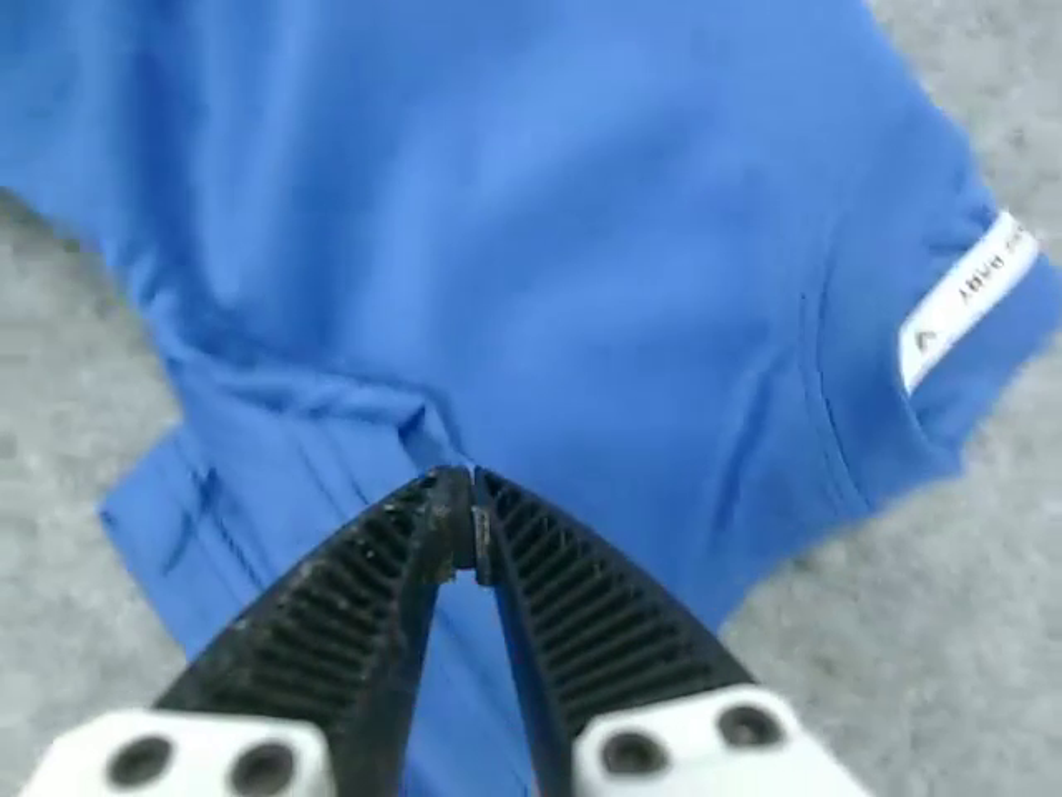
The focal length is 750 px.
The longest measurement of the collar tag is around 5 centimetres.
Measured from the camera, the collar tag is 18 centimetres away.
